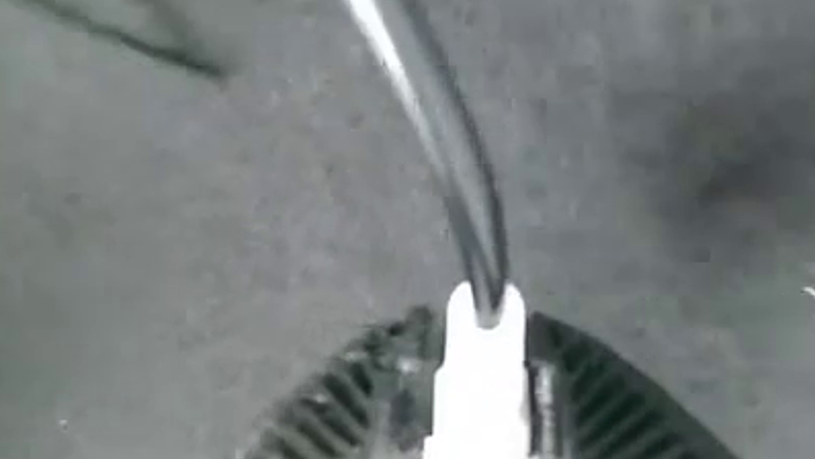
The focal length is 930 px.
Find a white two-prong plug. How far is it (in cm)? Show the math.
Location: (480, 443)
Endpoints: (433, 426), (529, 426)
Apparent size = 529 − 433 = 96 px
Actual size ≈ 1.2 cm
Depth = focal length × actual size ÷ apparent size = 930 × 1.2 ÷ 96 = 11.6 cm
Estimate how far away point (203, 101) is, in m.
0.15
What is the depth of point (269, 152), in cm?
15.9
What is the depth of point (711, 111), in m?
0.15
